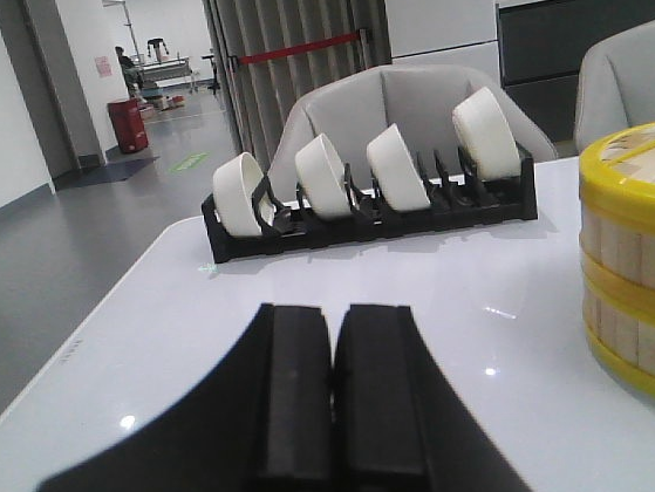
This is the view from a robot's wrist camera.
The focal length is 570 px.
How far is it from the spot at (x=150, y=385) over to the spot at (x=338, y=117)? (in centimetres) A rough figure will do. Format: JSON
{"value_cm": 72}
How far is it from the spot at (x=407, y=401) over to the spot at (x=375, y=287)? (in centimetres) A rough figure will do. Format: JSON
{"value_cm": 51}
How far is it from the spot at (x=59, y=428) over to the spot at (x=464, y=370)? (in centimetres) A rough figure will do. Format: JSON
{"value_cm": 32}
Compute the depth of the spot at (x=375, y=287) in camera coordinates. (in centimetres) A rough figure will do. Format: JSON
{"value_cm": 60}
